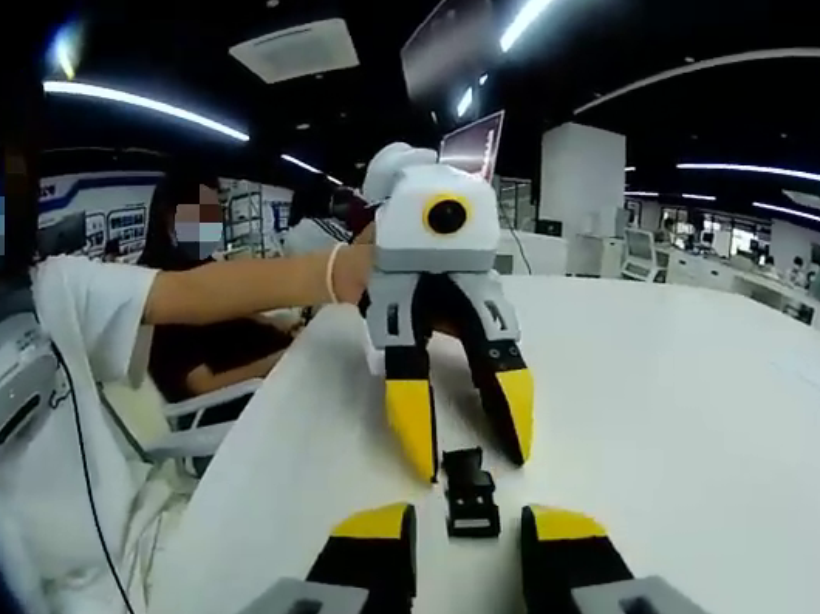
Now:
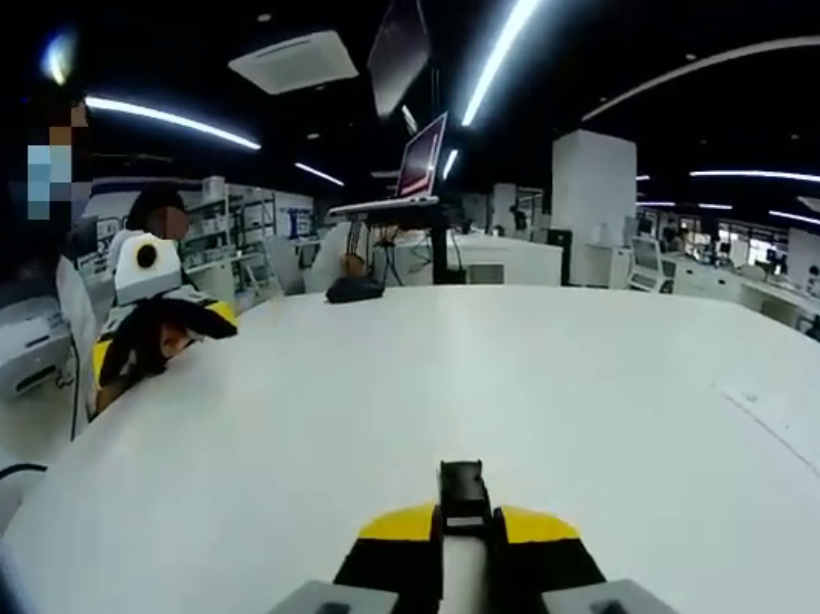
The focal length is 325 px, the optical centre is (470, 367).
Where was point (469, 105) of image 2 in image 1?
[463, 98]
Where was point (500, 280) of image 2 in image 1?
[509, 270]
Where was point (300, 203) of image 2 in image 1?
[283, 196]
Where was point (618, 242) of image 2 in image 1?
[609, 232]
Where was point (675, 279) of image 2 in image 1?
[668, 269]
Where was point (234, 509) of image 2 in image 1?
[614, 461]
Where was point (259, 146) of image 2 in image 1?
[247, 137]
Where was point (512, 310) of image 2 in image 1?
[600, 300]
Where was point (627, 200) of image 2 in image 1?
[616, 190]
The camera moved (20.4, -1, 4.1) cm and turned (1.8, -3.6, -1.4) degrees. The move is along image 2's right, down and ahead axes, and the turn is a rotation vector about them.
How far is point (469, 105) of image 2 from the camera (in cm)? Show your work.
Match in image 1: (463, 98)
Lens distortion: too large to triangulate
Depth ≈ 326.4 cm
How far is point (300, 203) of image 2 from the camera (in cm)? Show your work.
Match in image 1: (283, 196)
Lens distortion: too large to triangulate
Depth ≈ 533.1 cm
